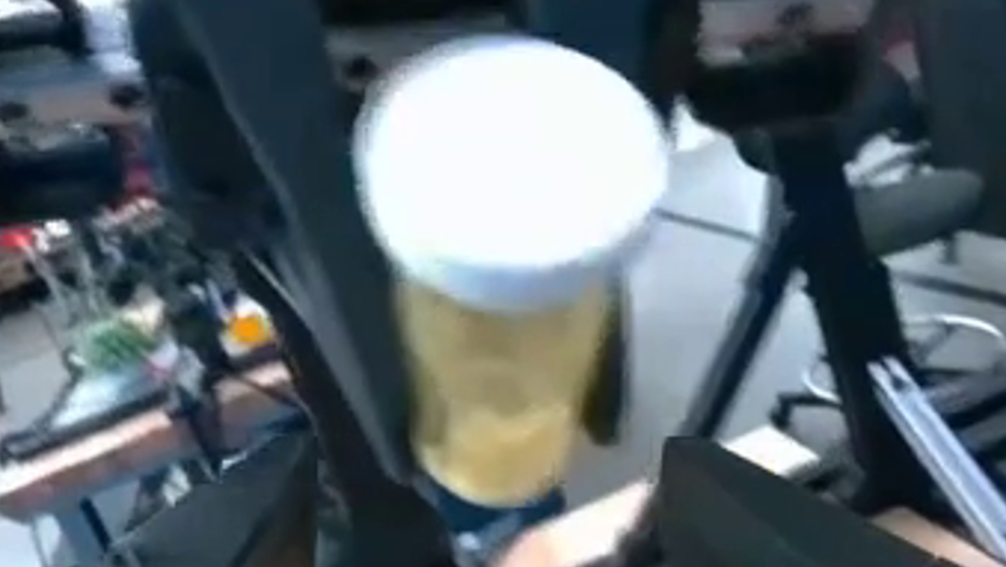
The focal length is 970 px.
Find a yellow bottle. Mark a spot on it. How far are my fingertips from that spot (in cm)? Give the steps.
Where the fingertips would meet: at (508, 482), depth ~ 11.0 cm
Yellow bottle: at (508, 141), depth ~ 11.0 cm
Forward = object depth - fingertip depth = 11.0 - 11.0 = 0.0 cm
Right of the fingertips ~ 0.0 cm
Down from the fingertips ~ -3.9 cm
Total distance = sqrt(forward**2 + right**2 + down**2) = sqrt(0.0**2 + 0.0**2 + (-3.9)**2) = 3.9 cm
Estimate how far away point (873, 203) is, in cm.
206.6
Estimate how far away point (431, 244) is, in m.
0.10
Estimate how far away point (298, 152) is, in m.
0.14
